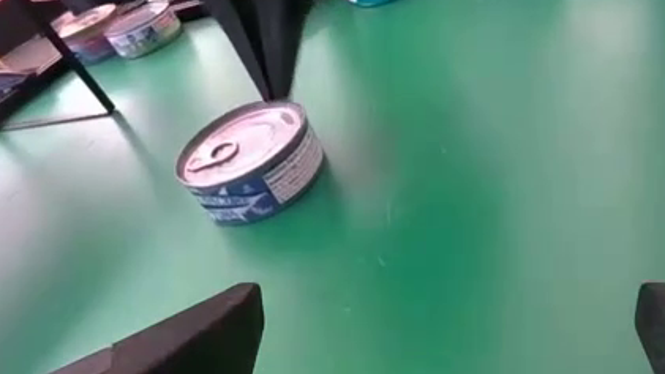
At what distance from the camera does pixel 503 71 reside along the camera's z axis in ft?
1.075

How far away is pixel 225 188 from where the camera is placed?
0.294 m

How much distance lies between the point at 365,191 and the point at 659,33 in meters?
0.207

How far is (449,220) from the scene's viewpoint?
0.247m

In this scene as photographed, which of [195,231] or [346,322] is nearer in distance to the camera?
[346,322]

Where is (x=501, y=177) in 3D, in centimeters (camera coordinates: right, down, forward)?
(8.7, -0.5, 25.5)

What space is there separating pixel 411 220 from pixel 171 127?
0.281 m

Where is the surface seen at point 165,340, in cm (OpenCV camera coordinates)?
(-2.5, 2.3, 8.0)

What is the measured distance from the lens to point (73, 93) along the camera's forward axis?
63.9 centimetres

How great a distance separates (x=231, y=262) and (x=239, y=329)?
197 millimetres

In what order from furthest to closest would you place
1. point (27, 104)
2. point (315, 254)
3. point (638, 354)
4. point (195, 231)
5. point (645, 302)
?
1. point (27, 104)
2. point (195, 231)
3. point (315, 254)
4. point (638, 354)
5. point (645, 302)

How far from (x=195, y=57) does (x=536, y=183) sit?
1.446 feet

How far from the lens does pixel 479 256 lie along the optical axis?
222 millimetres

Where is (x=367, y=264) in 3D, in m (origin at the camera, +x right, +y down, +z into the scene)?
(0.017, 0.038, 0.247)

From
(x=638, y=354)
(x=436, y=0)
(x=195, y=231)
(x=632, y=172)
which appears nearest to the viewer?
(x=638, y=354)

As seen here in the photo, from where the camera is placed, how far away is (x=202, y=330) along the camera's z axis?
0.275 ft

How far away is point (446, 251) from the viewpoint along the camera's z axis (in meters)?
0.232

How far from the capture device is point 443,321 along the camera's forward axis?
0.205 meters

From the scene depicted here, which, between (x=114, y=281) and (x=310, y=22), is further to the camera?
(x=310, y=22)

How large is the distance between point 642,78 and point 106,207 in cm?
36.7

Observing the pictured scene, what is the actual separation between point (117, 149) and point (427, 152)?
29.4 cm

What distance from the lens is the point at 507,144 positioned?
0.894ft

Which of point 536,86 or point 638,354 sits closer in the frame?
point 638,354
